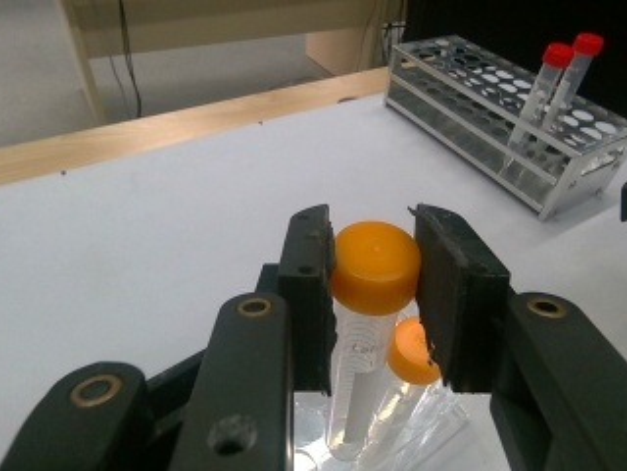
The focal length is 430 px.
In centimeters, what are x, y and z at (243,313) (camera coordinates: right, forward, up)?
(-1.2, 7.3, -1.3)

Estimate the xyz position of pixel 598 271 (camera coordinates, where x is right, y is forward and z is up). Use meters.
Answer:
(0.233, 0.337, -0.030)

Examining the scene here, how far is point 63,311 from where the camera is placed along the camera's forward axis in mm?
285

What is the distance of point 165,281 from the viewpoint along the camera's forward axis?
1.008 ft

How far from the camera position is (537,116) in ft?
1.20

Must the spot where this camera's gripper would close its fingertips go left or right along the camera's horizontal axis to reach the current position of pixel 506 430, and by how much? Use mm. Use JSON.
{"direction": "right", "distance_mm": 20}

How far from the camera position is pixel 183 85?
201.2 centimetres

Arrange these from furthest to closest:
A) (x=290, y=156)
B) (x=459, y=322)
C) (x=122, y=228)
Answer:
(x=290, y=156) > (x=122, y=228) > (x=459, y=322)

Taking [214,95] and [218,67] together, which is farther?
[218,67]

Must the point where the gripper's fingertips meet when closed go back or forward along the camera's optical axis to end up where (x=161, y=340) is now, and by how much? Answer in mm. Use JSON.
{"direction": "forward", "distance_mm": 162}

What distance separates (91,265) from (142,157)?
139 mm

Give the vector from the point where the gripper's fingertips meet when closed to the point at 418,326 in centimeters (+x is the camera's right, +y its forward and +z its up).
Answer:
(2.0, 2.7, -2.8)

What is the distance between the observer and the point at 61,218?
34.7 centimetres

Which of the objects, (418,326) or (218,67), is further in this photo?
(218,67)

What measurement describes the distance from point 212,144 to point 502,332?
1.322 feet

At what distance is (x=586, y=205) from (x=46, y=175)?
20.58 inches

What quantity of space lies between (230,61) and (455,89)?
6.730 feet

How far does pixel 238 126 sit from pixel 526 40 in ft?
3.24

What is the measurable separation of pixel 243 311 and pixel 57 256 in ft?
0.99

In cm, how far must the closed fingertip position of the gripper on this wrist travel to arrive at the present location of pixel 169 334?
20.6

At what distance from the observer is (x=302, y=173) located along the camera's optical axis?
0.41 m

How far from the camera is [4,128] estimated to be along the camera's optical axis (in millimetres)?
1683

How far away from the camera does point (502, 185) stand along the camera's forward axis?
41.3cm

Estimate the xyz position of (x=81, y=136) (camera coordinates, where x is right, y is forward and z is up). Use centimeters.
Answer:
(-25.1, 46.7, 10.7)

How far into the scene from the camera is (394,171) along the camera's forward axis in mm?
422

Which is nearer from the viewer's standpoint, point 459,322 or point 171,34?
point 459,322

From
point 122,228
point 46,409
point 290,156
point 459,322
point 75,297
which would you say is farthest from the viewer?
point 290,156
